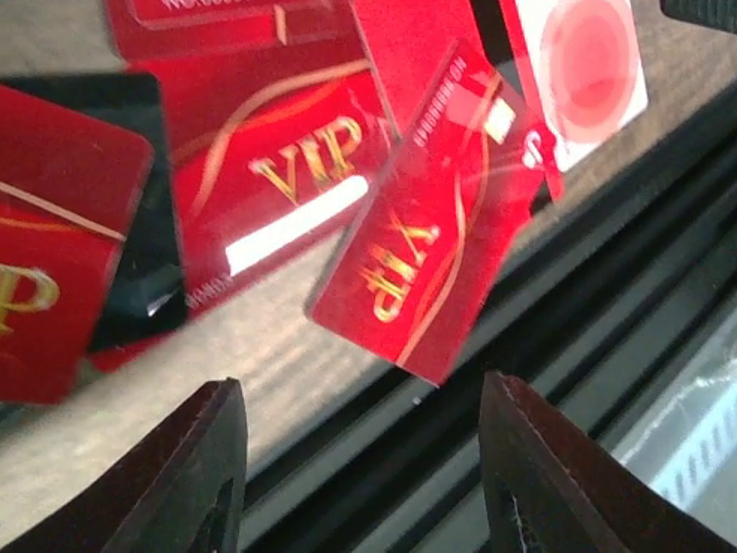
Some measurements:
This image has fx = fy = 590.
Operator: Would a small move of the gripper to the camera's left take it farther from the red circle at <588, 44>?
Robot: yes
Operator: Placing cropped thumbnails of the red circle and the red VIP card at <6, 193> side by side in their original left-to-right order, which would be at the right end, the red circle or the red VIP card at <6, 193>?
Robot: the red circle
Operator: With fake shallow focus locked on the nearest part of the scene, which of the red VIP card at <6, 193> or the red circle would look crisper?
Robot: the red VIP card
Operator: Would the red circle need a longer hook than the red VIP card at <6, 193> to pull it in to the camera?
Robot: yes
